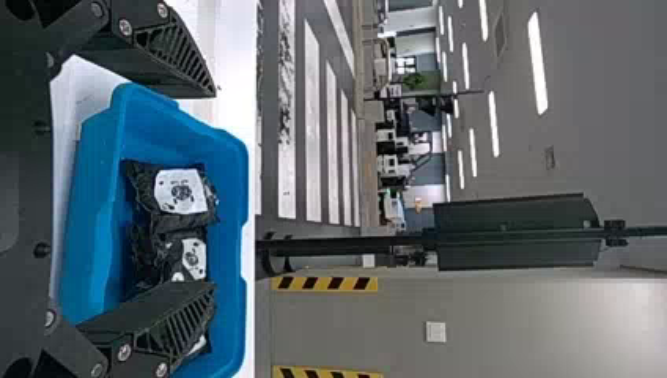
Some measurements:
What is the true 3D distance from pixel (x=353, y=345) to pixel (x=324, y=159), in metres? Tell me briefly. About 2.46 m apart.
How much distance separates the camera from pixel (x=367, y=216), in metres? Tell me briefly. About 7.31 m.
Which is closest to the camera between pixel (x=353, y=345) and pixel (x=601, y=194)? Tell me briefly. Looks like pixel (x=353, y=345).
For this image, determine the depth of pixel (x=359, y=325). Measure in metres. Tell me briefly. About 2.36 m.
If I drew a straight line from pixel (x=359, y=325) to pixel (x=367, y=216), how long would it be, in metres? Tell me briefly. Close to 4.98 m.
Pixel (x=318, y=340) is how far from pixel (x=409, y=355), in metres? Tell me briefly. Somewhere around 0.63 m.
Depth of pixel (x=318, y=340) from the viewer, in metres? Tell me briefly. About 2.40 m from the camera.
